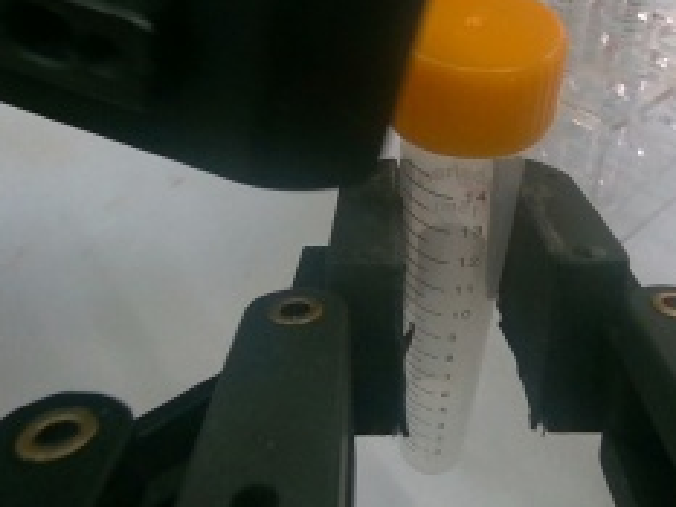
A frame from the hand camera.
The estimated depth of the orange cap located at (x=483, y=70) from the camera is 2.2 inches.
The range from the camera to the spot at (x=56, y=212) is 11.2 inches.
From the viewpoint of this photo, the spot at (x=593, y=308) is 2.9 inches away.
The estimated depth of the spot at (x=1, y=412) from the camera is 8.5 inches.
Measured from the camera, the spot at (x=509, y=398) is 7.7 inches away.
Straight-line distance, the orange cap located at (x=483, y=70) to the spot at (x=1, y=412): 8.4 inches.
